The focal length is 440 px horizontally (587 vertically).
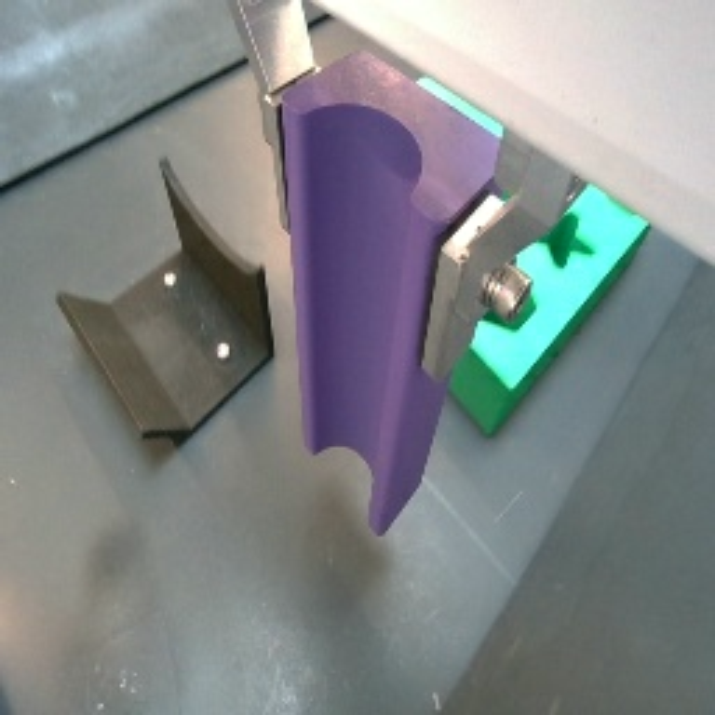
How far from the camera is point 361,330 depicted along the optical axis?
17.5cm

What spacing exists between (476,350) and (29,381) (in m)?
0.327

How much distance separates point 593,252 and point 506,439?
0.132 meters

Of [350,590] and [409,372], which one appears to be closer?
[409,372]

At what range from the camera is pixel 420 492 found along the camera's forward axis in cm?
29.7

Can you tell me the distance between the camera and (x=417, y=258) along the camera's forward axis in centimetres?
11.6

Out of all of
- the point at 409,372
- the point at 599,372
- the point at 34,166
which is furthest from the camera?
the point at 34,166

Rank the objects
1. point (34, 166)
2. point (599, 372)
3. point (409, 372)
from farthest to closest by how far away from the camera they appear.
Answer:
point (34, 166) → point (599, 372) → point (409, 372)

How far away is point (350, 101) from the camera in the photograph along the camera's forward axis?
5.14 inches

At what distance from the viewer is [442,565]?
0.907ft

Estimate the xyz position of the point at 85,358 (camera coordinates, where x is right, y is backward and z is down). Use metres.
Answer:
(-0.204, -0.335, 0.001)

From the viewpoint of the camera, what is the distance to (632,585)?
0.224 metres

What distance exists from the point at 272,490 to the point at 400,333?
18.9cm

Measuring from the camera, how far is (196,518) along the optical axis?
0.284 m

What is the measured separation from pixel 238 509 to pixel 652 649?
0.231m

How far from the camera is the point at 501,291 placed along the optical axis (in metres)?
0.108

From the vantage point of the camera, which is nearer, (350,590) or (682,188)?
(682,188)

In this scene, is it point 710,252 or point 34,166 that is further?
point 34,166

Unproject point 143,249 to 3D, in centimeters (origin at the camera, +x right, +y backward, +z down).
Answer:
(-18.3, -38.7, -7.2)

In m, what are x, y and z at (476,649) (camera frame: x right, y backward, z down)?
(0.075, -0.255, 0.129)

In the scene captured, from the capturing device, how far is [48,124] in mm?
427

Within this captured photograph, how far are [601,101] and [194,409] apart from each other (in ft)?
0.965

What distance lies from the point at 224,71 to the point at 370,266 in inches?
18.07
